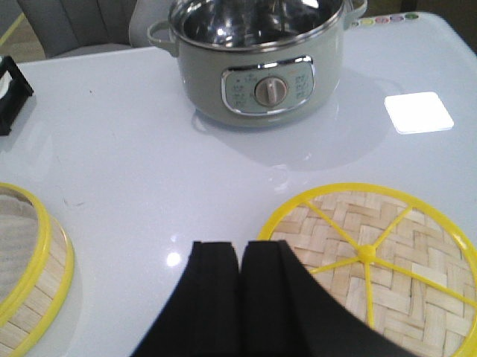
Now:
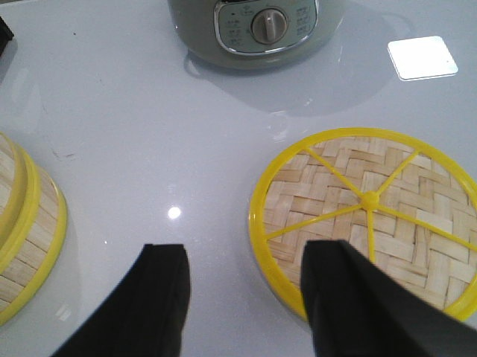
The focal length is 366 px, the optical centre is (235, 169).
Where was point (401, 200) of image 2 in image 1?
[396, 253]
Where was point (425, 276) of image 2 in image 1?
[422, 329]
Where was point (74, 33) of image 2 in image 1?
[91, 91]
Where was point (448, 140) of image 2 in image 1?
[440, 196]
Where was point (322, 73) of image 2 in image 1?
[320, 131]
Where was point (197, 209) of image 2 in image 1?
hidden
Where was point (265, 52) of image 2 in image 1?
[267, 113]
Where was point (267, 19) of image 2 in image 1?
[269, 86]
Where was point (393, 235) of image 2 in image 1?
[390, 288]
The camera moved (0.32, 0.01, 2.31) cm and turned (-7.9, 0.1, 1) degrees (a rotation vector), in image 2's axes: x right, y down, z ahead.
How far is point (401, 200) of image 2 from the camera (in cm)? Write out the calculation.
Match in image 1: (396, 253)
Lens distortion: small
Without the rotation = (396, 253) rotated by (7.9, -0.1, -1) degrees = (393, 198)
Disparity in x = 393 - 401 = -8 px, too small to triangulate
Depth by eye ~ 33.7 cm
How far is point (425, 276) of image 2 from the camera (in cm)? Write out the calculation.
Match in image 1: (422, 329)
Lens distortion: small
Without the rotation = (422, 329) rotated by (7.9, -0.1, -1) degrees = (415, 269)
Disparity in x = 415 - 425 = -10 px
Pixels from centre = 415 - 235 = 180 px
Depth = (focal length * move right - pixels from centre * move ahead) / disparity = (366 * 0.32 - 180 * 2.31) / (-10) = (117.12 - 415.8) / (-10) = -298.68 / (-10) = 29.9 cm
